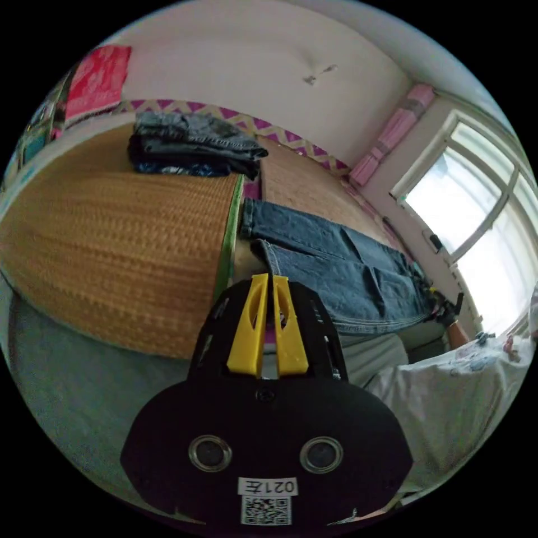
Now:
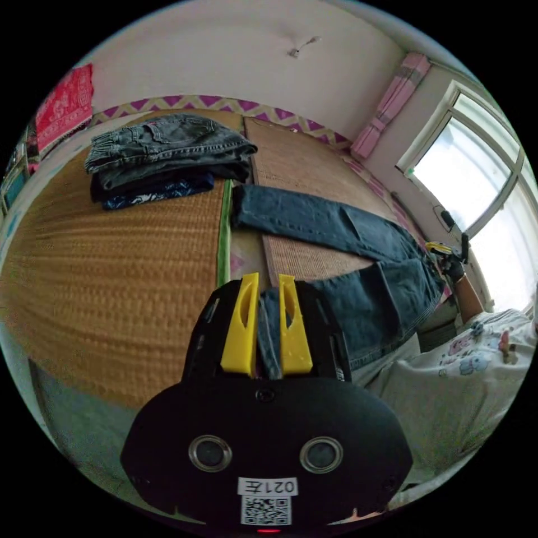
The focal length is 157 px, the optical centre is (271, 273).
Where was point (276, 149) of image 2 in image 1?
[281, 164]
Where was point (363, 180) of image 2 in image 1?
[359, 204]
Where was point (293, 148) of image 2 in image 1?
[297, 167]
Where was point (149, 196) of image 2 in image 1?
[176, 169]
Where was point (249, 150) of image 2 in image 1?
[261, 153]
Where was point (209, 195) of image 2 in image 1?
[225, 180]
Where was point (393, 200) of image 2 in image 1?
[384, 224]
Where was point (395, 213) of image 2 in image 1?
[387, 235]
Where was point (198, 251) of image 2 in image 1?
[212, 210]
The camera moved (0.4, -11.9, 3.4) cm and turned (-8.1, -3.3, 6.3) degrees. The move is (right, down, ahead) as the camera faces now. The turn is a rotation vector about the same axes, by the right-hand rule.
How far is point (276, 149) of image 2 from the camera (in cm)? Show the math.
In image 1: (281, 164)
Lens distortion: too large to triangulate
Estimated depth ≈ 68.9 cm
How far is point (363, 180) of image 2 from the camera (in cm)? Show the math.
In image 1: (359, 204)
Lens distortion: too large to triangulate
Estimated depth ≈ 102.6 cm
